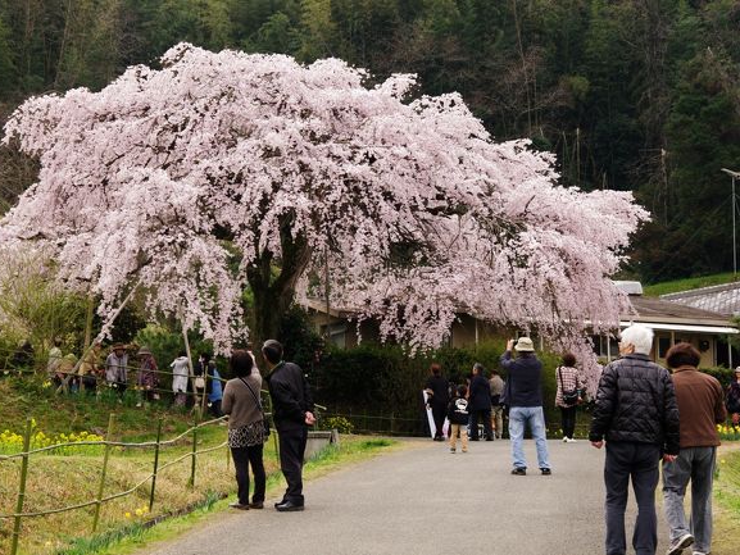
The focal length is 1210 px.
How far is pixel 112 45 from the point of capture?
6277 cm

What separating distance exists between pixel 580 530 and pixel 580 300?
49.8 feet

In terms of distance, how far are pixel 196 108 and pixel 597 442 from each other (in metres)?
16.8

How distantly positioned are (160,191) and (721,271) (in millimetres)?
40904

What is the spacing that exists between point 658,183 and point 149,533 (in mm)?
52083

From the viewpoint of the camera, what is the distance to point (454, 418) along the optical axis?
18233 millimetres

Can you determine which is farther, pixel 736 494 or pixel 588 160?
pixel 588 160

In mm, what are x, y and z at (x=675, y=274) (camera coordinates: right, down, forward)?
(14928, -126, 59154)

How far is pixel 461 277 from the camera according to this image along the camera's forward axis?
24.0 metres

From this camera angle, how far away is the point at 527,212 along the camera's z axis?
25159 mm

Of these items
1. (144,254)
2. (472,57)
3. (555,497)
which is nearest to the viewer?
(555,497)

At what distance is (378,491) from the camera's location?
12869mm

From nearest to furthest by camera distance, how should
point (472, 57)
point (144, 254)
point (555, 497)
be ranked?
point (555, 497)
point (144, 254)
point (472, 57)

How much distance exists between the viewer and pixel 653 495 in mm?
8583

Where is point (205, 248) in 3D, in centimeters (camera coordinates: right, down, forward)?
(-297, -53, 2183)

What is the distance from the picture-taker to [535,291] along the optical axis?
79.0 ft

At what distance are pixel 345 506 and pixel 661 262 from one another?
164 feet

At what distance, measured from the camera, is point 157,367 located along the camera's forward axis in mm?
28279

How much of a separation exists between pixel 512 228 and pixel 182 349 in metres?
9.24

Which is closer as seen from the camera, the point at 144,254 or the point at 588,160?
the point at 144,254

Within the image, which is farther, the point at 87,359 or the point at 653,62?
the point at 653,62

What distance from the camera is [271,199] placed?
22998 mm

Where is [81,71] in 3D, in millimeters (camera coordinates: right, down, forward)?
(-14136, -10116, 58954)
